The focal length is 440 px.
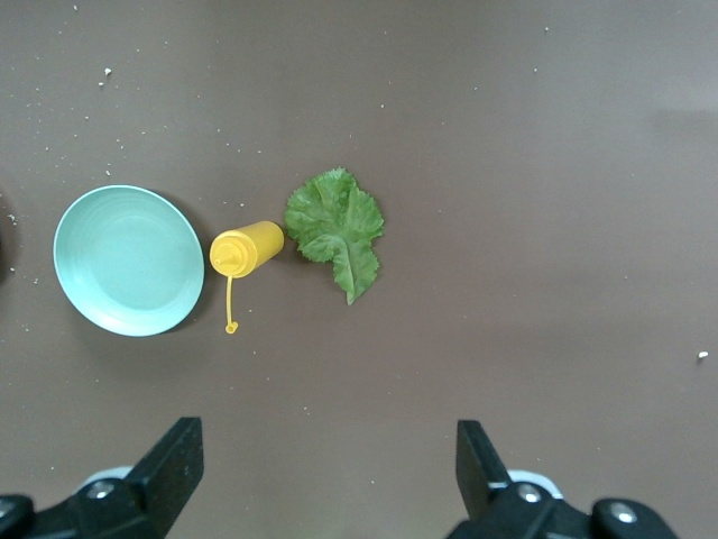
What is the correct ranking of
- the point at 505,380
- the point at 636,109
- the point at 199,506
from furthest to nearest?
the point at 199,506
the point at 505,380
the point at 636,109

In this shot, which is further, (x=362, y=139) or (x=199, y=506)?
(x=199, y=506)

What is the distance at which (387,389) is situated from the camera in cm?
60.5

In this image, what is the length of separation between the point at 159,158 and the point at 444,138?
0.362 metres

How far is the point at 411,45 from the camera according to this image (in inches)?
20.19

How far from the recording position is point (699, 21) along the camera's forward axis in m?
0.496

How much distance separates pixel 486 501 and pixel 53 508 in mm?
110

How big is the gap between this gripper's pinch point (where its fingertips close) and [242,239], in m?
0.299

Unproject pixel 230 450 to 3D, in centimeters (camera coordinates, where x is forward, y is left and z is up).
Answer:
(63.6, 19.4, -26.4)

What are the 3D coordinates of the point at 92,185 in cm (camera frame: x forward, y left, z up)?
(56.3, 35.2, 11.2)

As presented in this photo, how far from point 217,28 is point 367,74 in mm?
189

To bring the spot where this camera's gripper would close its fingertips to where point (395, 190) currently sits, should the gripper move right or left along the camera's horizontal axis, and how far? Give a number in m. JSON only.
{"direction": "right", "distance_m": 0.053}

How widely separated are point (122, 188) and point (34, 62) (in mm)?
190

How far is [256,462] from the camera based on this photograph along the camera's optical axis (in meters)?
0.638

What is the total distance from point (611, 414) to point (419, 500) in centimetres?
30.1

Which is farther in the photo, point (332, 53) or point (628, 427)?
point (628, 427)

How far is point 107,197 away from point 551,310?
1.947ft

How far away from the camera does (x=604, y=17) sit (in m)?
0.498

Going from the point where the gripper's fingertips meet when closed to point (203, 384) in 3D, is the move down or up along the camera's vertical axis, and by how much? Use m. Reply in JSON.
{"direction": "down", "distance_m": 0.101}

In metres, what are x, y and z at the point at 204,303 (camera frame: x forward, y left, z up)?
(0.591, 0.214, -0.044)

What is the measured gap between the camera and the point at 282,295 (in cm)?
58.4

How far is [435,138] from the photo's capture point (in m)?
0.534

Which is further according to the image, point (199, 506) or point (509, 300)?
point (199, 506)

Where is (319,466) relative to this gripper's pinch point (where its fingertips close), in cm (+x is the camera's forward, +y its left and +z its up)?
(47.1, 5.2, -22.7)

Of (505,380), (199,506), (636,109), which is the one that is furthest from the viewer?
(199,506)

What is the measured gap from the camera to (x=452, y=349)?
1.935 ft

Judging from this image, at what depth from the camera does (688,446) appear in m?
0.604
